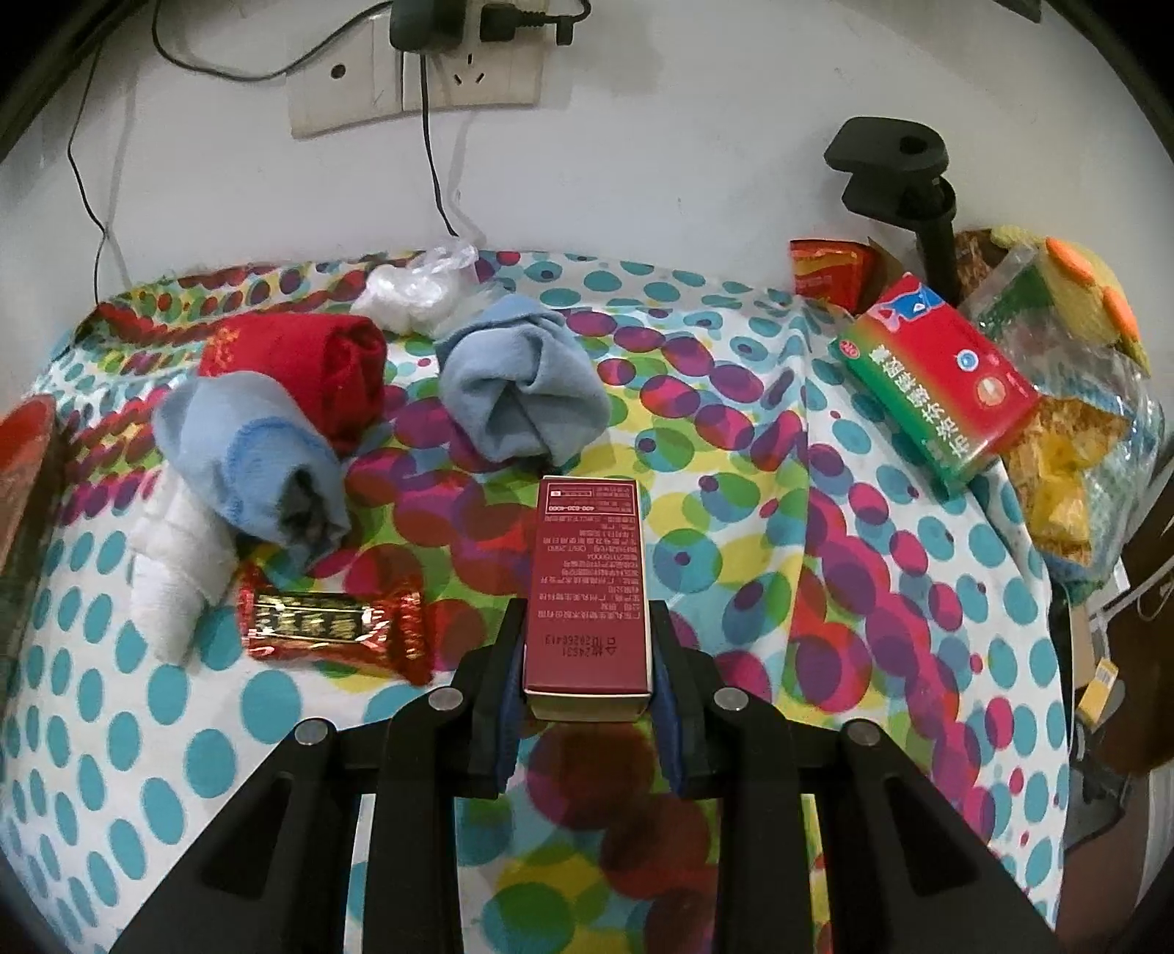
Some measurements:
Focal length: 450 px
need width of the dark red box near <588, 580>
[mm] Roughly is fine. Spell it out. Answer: Twenty-nine millimetres
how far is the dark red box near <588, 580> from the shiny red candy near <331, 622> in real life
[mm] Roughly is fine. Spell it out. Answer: Seventy-three millimetres
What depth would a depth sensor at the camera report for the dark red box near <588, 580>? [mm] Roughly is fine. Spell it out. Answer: One hundred eight millimetres
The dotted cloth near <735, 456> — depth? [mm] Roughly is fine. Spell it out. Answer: One hundred eighty-two millimetres
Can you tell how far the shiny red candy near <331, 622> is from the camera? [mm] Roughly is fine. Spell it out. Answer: One hundred nine millimetres
